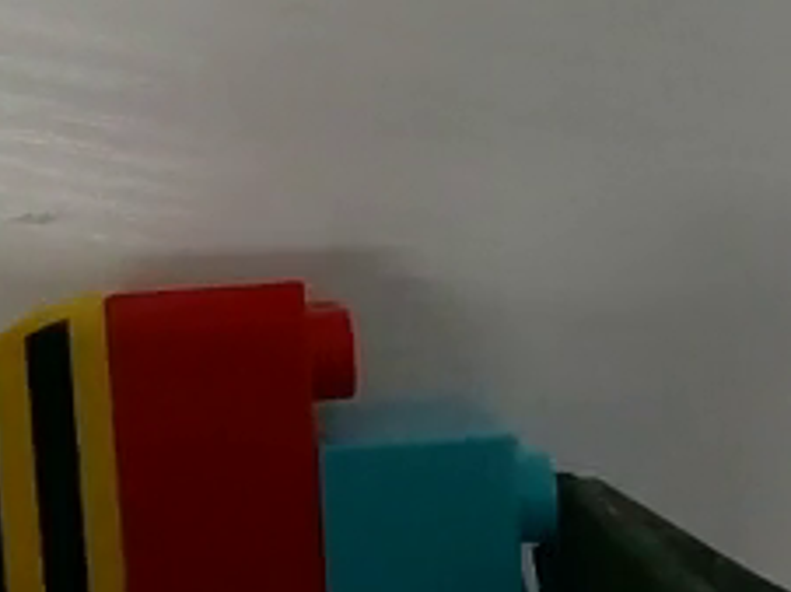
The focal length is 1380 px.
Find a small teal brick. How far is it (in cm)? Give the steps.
Position in the image: (435, 506)
Endpoints: (328, 583), (524, 579)
Span in the image = √((524 − 328)² + (583 − 579)²) = 196 px
Real span ≈ 1.9 cm
Depth = focal length × real span / span in the image = 1380 × 1.9 / 196 = 13.4 cm
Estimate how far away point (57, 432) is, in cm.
13.4
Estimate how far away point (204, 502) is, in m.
0.132
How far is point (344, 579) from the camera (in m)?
0.132
